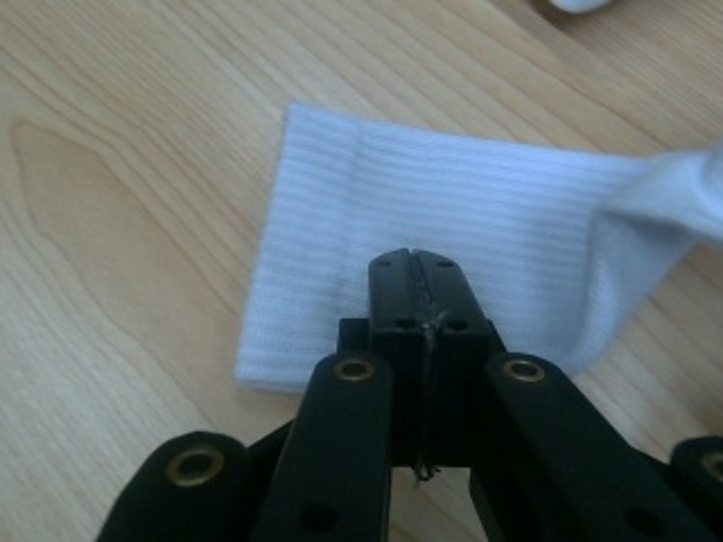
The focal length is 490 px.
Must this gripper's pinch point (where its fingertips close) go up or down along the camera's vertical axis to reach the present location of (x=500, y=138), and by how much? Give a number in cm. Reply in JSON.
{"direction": "up", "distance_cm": 4.3}

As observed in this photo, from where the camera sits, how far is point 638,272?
0.332 ft

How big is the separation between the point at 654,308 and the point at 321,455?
101 millimetres

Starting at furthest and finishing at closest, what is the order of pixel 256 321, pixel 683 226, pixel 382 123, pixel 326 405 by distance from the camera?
1. pixel 382 123
2. pixel 256 321
3. pixel 683 226
4. pixel 326 405

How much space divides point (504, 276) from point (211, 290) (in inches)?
2.81

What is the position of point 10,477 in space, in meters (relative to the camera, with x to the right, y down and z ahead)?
(-0.072, 0.042, 0.100)

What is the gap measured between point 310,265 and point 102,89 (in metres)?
0.078

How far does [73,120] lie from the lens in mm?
129

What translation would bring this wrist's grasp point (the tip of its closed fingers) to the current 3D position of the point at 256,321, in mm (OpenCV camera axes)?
(-32, 5, -1)

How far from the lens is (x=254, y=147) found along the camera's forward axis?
130mm

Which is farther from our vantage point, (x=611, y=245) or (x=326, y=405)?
(x=611, y=245)

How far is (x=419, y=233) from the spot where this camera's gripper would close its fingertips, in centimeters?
2.0

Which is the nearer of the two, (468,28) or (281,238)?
(281,238)

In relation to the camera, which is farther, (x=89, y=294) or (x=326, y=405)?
(x=89, y=294)

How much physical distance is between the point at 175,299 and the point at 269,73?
0.228 ft

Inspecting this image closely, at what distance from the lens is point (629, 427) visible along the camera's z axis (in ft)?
0.362

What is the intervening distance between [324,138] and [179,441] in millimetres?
88

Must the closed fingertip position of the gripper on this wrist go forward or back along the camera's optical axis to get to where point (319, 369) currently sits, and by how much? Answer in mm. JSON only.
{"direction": "back", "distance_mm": 40}

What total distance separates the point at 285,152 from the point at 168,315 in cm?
4.9

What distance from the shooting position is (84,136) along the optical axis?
128 millimetres

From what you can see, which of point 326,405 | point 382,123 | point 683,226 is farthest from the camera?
point 382,123

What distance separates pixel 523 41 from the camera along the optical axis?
149 mm

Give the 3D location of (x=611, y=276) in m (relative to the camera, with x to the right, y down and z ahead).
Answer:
(0.052, 0.001, 0.101)

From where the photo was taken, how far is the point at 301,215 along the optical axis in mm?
121

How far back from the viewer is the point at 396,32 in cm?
14.7

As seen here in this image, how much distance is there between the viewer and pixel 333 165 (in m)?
0.126

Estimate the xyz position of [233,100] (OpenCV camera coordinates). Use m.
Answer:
(-0.035, -0.047, 0.135)
